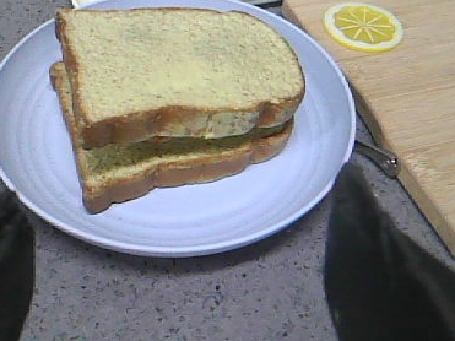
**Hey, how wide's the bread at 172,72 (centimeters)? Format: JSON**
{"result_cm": 14.0}

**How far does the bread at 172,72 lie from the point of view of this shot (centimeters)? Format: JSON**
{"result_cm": 33.9}

